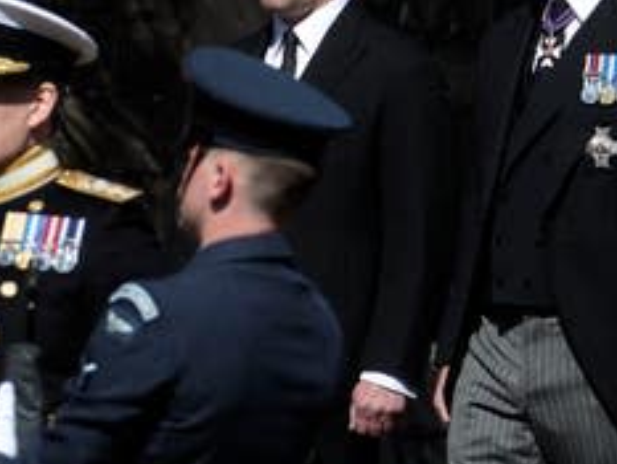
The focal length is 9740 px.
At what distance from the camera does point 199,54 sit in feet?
46.3

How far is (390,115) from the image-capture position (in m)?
18.7

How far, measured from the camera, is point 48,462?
1332cm

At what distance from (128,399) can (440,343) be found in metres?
5.71

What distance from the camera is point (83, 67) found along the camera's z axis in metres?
15.9

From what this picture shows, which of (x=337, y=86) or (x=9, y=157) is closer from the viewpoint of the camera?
(x=9, y=157)

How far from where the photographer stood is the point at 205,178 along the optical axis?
44.5ft

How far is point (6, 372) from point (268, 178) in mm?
813

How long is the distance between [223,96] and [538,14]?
5576 millimetres

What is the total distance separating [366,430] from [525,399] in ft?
1.03

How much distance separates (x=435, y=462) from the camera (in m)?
28.0

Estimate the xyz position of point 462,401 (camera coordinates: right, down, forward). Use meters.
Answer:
(0.30, 0.33, 18.89)

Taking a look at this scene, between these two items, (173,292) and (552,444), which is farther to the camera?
(552,444)

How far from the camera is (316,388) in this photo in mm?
13556

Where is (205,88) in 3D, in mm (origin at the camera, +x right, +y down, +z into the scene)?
(-144, -199, 13563)

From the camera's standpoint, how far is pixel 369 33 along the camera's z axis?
61.6 ft

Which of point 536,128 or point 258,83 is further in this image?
point 536,128

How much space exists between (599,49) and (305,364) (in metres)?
5.17

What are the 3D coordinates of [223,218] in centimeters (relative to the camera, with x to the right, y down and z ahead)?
(-12, -2, 1352)

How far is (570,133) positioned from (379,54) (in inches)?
15.9

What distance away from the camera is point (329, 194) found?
18562mm
